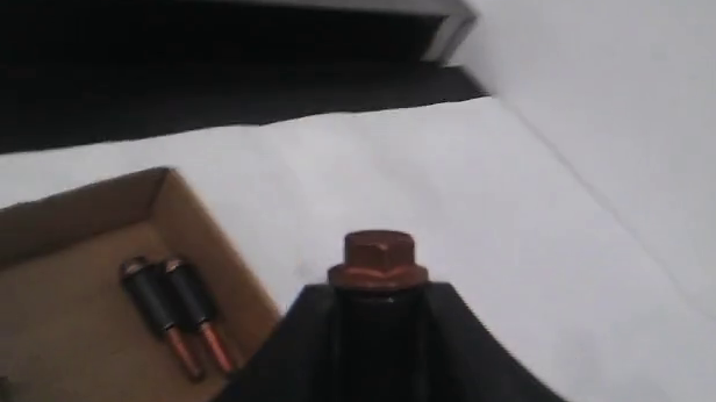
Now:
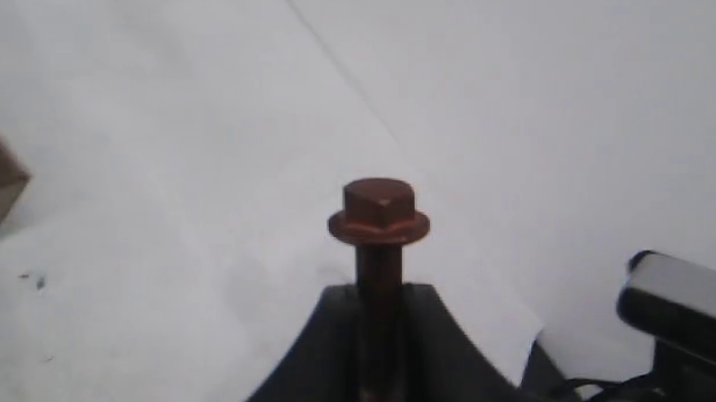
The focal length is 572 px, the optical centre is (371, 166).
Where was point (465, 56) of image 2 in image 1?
out of view
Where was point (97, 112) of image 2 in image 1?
[444, 224]
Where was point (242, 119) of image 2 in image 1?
[588, 220]
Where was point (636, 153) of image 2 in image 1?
out of view
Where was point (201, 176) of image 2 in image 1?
[552, 308]
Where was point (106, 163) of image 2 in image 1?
hidden
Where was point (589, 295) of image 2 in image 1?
out of view
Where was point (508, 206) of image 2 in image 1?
out of view
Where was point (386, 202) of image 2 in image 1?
moved
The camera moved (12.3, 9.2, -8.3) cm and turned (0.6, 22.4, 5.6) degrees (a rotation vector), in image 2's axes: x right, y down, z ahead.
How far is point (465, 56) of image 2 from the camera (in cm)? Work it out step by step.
Same point in image 1: out of view, so can't triangulate
Depth ≈ 64.1 cm
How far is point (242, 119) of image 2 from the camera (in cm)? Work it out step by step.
Same point in image 1: (588, 220)
Lens distortion: small
Corrected for the turn = (588, 220) rotated by (-0.6, -22.4, -5.6) degrees = (359, 213)
Disparity in x = 359 - 242 = 117 px
Pixels from centre = 359 - 371 = -12 px
Depth = (focal length × move right - pixels from centre × move ahead) / disparity = (572 × 12.3 - (-12) × (-8.3)) / 117 = (7035.6 - 99.6) / 117 = 6936 / 117 = 59.3 cm
